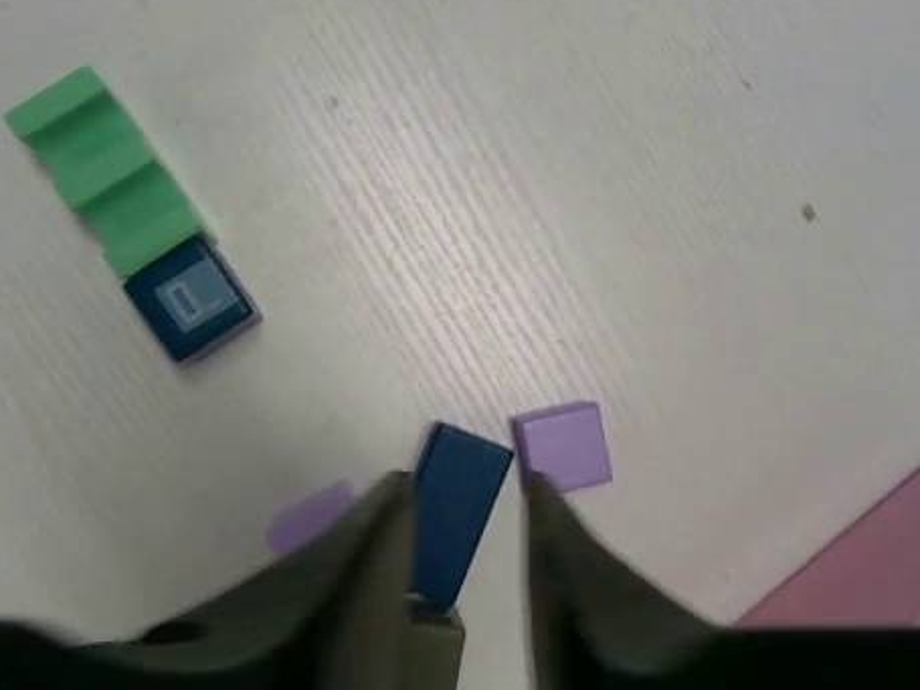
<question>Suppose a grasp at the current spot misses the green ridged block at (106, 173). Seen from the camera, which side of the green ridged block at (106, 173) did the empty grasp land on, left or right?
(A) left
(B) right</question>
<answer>B</answer>
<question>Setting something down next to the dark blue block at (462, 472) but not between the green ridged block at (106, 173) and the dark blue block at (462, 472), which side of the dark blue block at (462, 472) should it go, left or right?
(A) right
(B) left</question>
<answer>A</answer>
